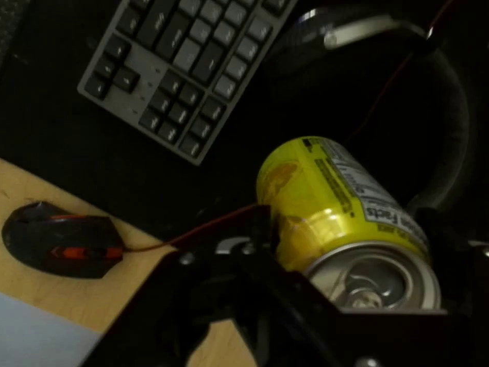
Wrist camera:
Tell me how wide the dark mouse at (66, 244) is. (in cm) Number only. Answer: 6.0
In three-dimensional space, how far apart are the keyboard at (185, 44) and the dark mouse at (66, 244) in cm? Number only. Answer: 21.8
Depth to the dark mouse at (66, 244), please. (in cm) Number only. Answer: 35.9
